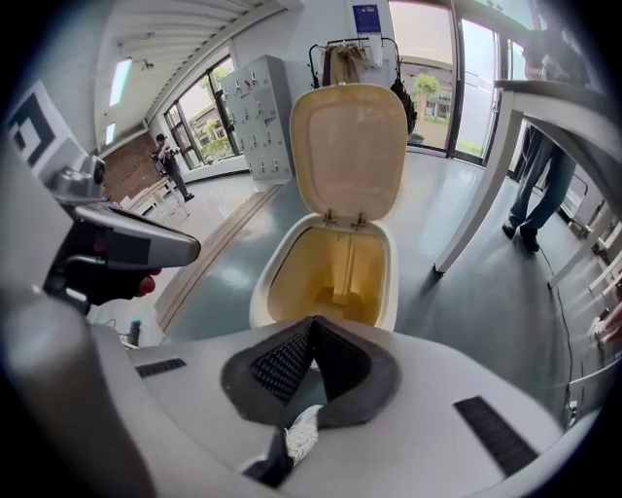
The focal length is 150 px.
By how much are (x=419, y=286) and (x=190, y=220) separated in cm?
292.3

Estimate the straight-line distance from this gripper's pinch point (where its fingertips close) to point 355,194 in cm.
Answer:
23.7

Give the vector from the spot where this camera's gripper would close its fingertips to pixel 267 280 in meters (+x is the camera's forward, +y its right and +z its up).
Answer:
(0.146, -0.074, -0.011)

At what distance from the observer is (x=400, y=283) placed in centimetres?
58.1

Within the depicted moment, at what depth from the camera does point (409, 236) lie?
0.74m

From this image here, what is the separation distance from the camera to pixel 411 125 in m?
1.22

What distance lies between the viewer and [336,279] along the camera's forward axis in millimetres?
512

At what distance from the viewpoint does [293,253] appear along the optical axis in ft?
1.03

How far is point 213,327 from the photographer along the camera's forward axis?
0.58 metres

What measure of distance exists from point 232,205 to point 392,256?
2.26 meters

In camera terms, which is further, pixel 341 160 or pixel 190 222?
pixel 190 222

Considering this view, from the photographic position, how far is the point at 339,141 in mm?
213

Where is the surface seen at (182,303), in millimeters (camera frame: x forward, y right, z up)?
(708, -824, -374)

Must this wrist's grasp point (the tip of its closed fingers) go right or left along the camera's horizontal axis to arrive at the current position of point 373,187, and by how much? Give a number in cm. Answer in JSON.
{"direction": "right", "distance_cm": 11.8}

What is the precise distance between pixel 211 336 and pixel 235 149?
12.551 feet

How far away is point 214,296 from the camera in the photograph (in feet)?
2.30

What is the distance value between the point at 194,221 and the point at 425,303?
2773 millimetres

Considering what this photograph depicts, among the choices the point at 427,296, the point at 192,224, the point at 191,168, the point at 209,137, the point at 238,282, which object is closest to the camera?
the point at 427,296

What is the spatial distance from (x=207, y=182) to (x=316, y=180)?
4.58m

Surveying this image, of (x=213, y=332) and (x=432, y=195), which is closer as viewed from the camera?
(x=213, y=332)

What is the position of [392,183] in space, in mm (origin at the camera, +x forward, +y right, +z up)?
(227, 139, 108)

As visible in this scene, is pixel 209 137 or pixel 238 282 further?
pixel 209 137

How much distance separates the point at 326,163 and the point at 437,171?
1927 millimetres

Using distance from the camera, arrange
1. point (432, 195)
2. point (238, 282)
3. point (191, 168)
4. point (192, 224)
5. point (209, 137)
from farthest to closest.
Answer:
1. point (191, 168)
2. point (209, 137)
3. point (192, 224)
4. point (432, 195)
5. point (238, 282)

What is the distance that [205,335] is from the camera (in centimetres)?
55.6

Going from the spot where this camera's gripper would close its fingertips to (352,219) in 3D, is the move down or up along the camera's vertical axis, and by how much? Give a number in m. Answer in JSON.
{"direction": "up", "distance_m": 0.106}

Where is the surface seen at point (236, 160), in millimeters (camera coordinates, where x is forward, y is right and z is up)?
(2839, -1724, 1929)
